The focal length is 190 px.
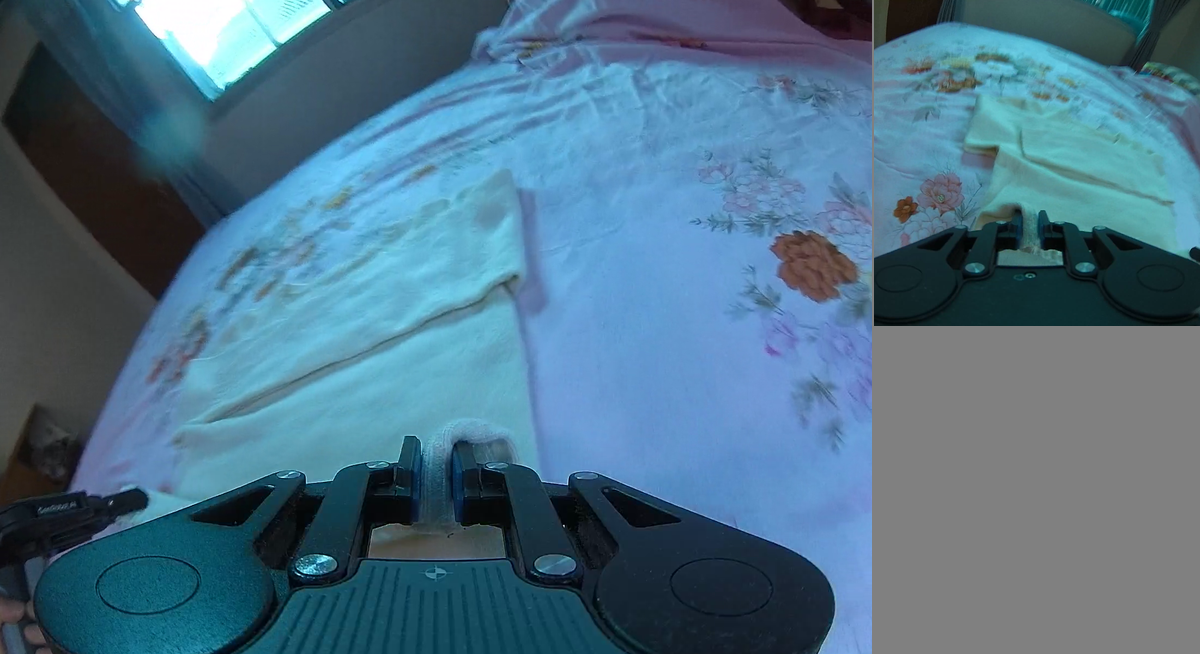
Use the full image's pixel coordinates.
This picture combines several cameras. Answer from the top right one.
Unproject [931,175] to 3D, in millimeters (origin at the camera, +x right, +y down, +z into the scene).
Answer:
(-140, 16, 218)

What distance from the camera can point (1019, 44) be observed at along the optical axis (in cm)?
80.8

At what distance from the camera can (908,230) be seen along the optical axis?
0.527 feet

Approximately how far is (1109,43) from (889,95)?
191.6cm

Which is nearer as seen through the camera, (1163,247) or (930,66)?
(1163,247)

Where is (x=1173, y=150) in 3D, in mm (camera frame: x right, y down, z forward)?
(508, -50, 558)

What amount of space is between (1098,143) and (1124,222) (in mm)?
175

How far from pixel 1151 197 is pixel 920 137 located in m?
0.448

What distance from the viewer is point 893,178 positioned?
0.193 meters

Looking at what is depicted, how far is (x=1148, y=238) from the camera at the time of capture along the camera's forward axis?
0.261 metres

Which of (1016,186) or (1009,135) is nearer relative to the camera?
(1016,186)

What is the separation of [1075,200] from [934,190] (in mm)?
195

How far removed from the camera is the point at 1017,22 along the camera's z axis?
1.412m

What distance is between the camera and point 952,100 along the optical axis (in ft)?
1.111

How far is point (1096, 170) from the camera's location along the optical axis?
32.0 centimetres

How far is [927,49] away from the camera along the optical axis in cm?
49.2

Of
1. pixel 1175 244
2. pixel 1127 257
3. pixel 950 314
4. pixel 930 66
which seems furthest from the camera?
pixel 930 66

